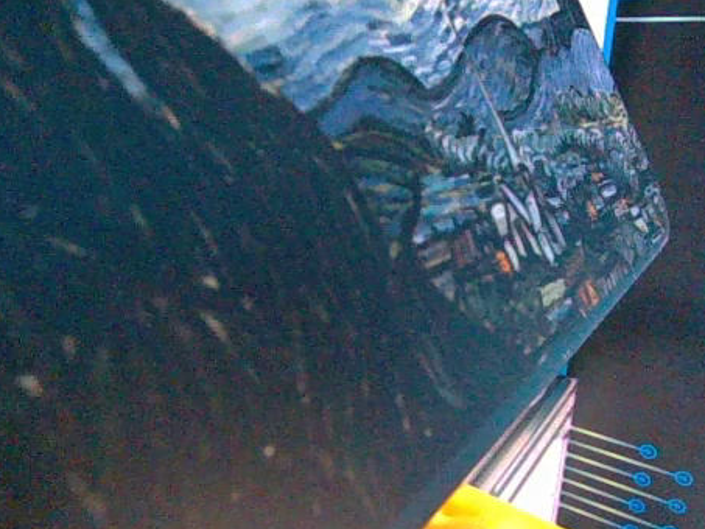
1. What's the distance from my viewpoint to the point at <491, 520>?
around 7 centimetres
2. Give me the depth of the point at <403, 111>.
around 7 centimetres
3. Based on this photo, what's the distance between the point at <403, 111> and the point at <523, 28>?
around 4 centimetres
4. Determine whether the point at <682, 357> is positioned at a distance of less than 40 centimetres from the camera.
no
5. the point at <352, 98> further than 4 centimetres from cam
yes
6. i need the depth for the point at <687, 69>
around 52 centimetres
